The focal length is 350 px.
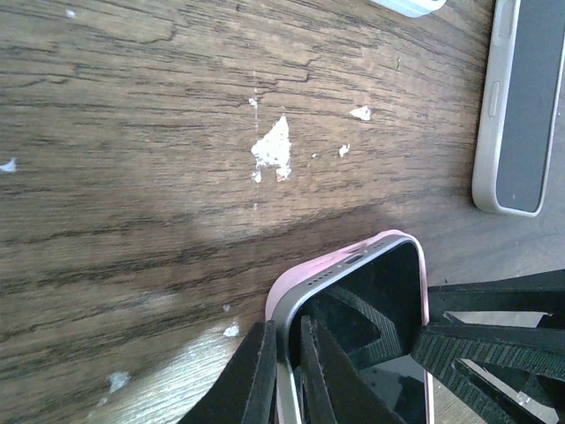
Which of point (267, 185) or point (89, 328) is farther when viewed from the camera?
point (267, 185)

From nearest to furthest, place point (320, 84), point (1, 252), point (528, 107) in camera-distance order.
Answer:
1. point (1, 252)
2. point (320, 84)
3. point (528, 107)

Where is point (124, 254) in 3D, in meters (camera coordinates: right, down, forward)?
(-0.040, 0.010, 0.086)

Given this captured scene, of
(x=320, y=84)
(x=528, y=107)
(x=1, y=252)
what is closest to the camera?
(x=1, y=252)

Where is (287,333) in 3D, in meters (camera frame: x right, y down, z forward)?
(0.000, 0.032, 0.093)

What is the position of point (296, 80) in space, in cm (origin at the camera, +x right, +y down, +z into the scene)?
(0.3, -4.3, 11.1)

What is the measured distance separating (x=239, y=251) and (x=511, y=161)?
16.4cm

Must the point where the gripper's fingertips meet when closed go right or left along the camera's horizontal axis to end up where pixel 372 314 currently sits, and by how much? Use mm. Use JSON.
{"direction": "right", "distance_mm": 29}

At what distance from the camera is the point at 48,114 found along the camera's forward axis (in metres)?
0.074

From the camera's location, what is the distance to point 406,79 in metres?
0.145

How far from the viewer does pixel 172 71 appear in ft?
0.289

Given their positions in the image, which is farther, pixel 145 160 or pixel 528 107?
pixel 528 107

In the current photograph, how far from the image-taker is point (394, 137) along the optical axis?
0.471 ft

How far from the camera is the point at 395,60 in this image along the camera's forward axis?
0.459 ft

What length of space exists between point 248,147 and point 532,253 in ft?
0.817

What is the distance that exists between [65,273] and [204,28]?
7.1cm

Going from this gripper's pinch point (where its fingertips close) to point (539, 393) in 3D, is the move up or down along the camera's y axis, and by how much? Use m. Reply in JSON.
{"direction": "down", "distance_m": 0.045}

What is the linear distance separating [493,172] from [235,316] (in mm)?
149

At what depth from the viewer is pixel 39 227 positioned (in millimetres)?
75

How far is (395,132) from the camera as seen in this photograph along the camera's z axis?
0.471 feet

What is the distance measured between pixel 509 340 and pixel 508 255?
0.431 ft

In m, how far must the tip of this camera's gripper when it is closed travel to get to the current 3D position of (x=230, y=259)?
0.029

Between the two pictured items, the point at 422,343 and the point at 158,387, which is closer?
the point at 158,387

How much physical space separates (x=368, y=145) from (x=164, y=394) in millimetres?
109

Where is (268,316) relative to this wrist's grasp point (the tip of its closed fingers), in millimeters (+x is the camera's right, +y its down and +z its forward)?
(-6, -3, 14)

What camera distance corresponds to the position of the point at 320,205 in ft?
0.404

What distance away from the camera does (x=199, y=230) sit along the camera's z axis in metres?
0.097
